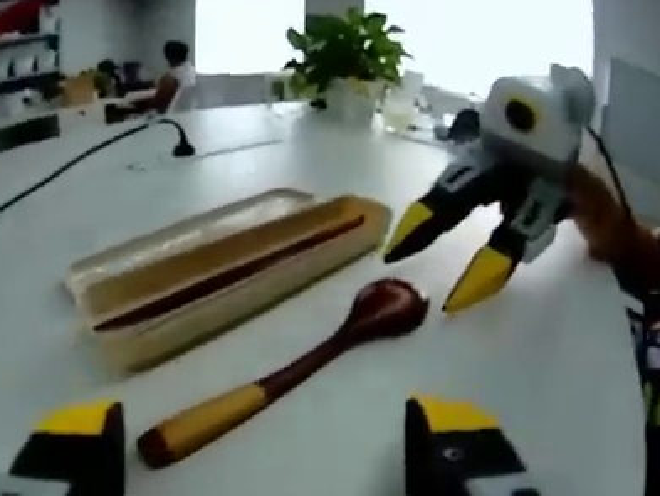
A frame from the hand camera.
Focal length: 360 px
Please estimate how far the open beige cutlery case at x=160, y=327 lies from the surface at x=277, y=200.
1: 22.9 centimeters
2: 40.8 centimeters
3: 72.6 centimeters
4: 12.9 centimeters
1
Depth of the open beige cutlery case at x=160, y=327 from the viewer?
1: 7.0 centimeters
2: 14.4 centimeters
2
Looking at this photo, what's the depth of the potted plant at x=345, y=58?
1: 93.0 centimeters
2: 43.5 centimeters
1
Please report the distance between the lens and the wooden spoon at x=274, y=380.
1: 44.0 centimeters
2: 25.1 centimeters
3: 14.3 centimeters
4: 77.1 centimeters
3
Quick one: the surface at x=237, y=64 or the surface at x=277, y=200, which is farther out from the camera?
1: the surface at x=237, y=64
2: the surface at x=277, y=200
1
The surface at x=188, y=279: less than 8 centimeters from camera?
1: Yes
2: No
2
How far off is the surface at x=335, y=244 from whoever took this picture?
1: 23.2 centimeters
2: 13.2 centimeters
1
